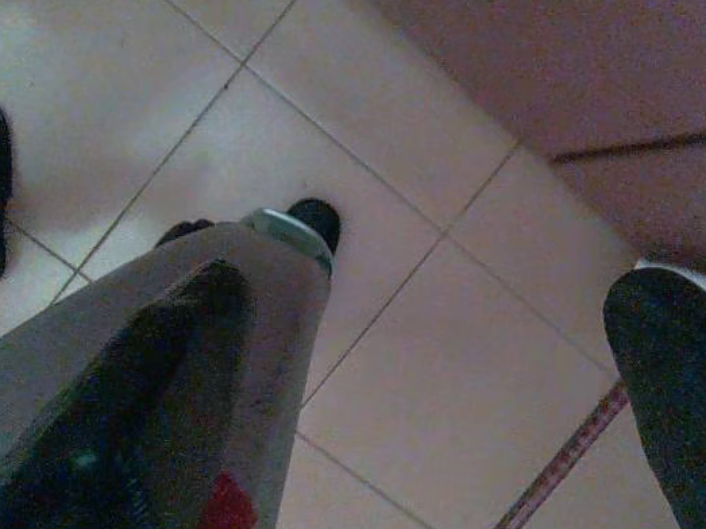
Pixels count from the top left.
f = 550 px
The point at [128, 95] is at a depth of 57 centimetres.
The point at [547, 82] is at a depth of 40 centimetres.
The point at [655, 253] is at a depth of 55 centimetres.
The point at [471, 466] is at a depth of 66 centimetres.
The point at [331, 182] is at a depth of 60 centimetres.
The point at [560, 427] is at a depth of 65 centimetres.
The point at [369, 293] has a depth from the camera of 62 centimetres.
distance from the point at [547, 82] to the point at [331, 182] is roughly 27 centimetres
